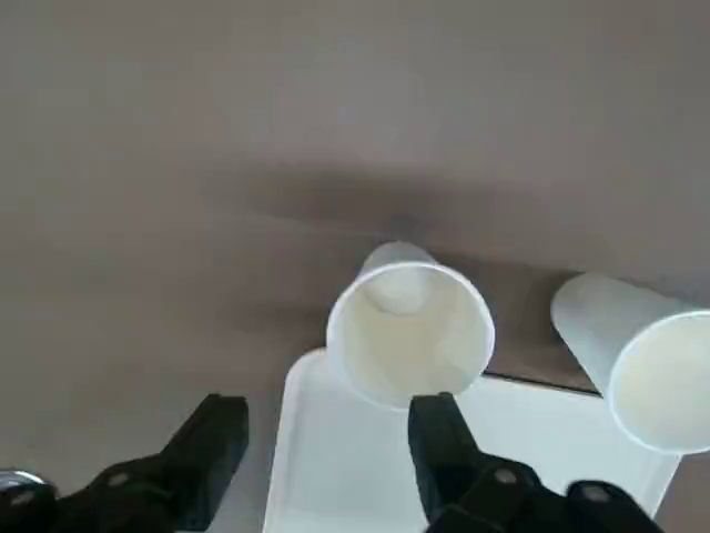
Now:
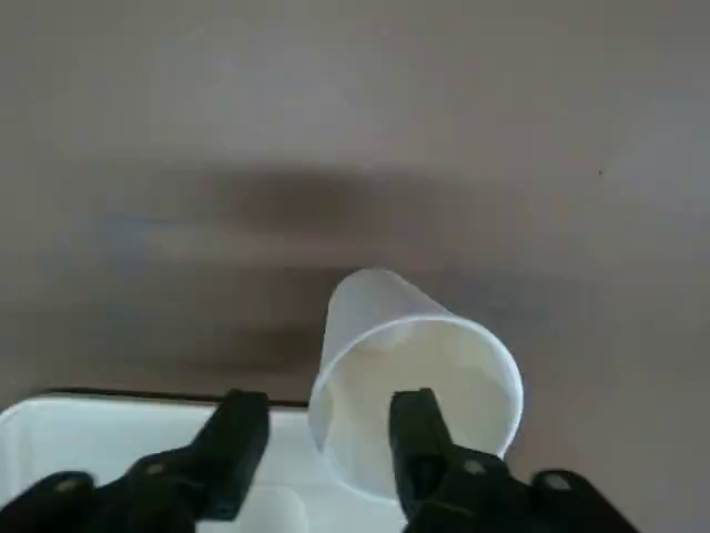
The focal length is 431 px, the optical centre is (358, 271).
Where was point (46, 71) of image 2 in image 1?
[378, 110]
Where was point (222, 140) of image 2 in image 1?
[494, 165]
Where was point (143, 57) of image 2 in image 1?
[448, 101]
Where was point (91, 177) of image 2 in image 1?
[393, 187]
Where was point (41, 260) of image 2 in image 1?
[345, 247]
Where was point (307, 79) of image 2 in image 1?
[568, 121]
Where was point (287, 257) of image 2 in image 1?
[527, 259]
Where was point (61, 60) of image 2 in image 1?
[390, 102]
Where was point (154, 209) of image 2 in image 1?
[434, 214]
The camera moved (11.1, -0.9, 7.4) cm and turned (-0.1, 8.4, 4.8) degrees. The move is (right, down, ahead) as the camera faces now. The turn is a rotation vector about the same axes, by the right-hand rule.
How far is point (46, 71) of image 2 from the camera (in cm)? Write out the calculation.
In image 1: (378, 110)
Lens distortion: small
With the camera's turn undone = (378, 110) rotated by (0.1, -8.4, -4.8) degrees = (301, 110)
Disparity in x = 301 − 46 = 255 px
Pixels from centre = 301 − 358 = -57 px
Depth = (focal length × move right − pixels from centre × move ahead) / disparity = (431 × 11.1 − (-57) × 7.4) / 255 = (4784.1 − (-421.8)) / 255 = 5205.9 / 255 = 20.4 cm
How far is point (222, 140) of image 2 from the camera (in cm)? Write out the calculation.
In image 1: (494, 165)
Lens distortion: small
With the camera's turn undone = (494, 165) rotated by (0.1, -8.4, -4.8) degrees = (418, 160)
Disparity in x = 418 − 222 = 196 px
Pixels from centre = 418 − 358 = 60 px
Depth = (focal length × move right − pixels from centre × move ahead) / disparity = (431 × 11.1 − 60 × 7.4) / 196 = (4784.1 − 444) / 196 = 4340.1 / 196 = 22.1 cm
